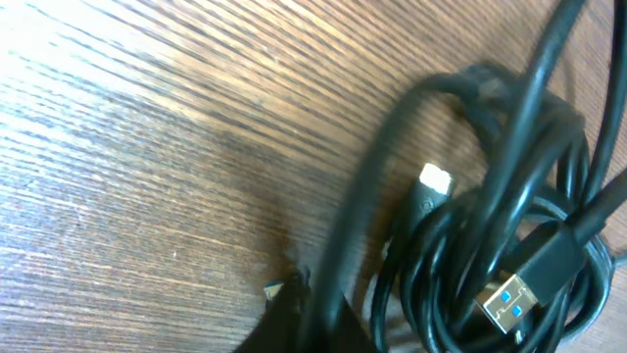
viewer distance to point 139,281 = 9.0cm
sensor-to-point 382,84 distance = 10.3cm
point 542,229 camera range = 8.3cm
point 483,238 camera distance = 8.6cm
